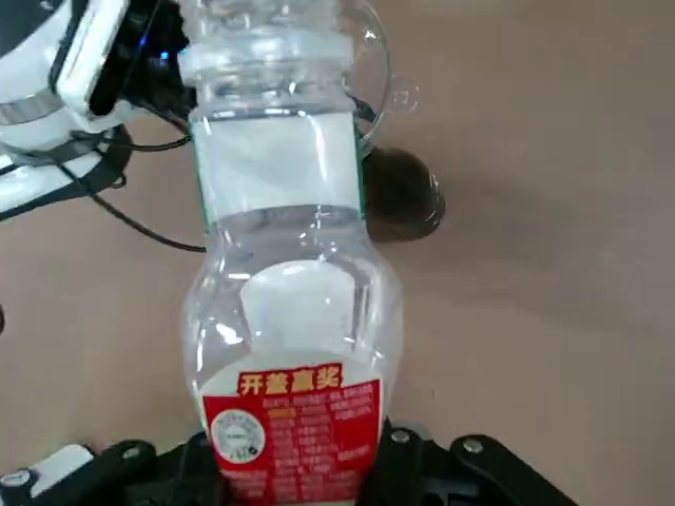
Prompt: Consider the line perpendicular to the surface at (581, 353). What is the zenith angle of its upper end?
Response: 0 degrees

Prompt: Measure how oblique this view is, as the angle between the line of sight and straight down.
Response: 22 degrees

